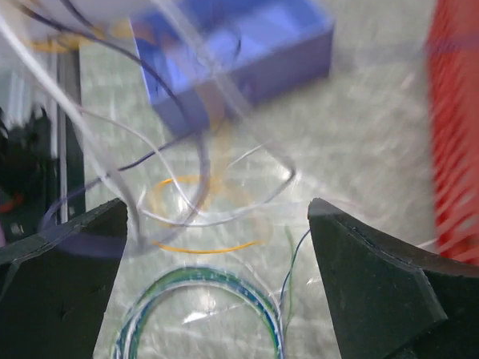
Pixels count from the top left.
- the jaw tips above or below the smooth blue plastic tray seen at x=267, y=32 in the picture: below
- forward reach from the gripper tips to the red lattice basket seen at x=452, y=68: 151 mm
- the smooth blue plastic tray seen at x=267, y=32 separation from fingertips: 390 mm
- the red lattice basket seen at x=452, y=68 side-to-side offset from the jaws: 193 mm right
